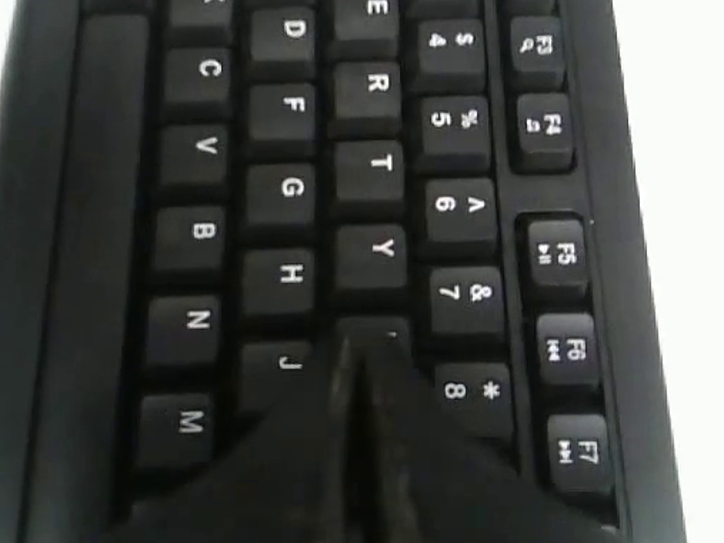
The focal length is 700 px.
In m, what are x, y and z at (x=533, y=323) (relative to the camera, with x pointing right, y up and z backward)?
(0.034, -0.010, -0.141)

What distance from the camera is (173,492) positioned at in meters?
0.135

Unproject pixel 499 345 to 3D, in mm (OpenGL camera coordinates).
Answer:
(27, -14, -142)

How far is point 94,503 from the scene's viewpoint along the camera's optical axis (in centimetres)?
13.5

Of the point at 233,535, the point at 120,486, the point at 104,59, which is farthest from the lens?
the point at 104,59

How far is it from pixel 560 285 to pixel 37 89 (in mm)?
123

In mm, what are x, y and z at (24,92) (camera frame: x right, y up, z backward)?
(-77, 41, -159)

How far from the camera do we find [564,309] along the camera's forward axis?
142 mm

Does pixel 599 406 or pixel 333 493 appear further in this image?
pixel 599 406

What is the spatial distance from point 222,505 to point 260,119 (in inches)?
4.01

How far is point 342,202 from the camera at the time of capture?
5.79 inches

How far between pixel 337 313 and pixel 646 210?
0.259ft

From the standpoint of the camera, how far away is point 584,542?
0.060 metres

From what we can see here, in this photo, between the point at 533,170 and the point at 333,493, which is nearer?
the point at 333,493

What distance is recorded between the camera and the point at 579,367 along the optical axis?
0.456ft

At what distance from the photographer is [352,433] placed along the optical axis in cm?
9.8

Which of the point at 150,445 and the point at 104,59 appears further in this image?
the point at 104,59

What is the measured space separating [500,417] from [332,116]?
0.235ft

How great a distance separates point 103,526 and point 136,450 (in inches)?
0.55

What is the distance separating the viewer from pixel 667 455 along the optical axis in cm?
13.8

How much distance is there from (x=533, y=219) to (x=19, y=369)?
0.357ft

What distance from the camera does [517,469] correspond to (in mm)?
136

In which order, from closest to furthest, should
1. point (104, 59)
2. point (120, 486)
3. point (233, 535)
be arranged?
point (233, 535) < point (120, 486) < point (104, 59)
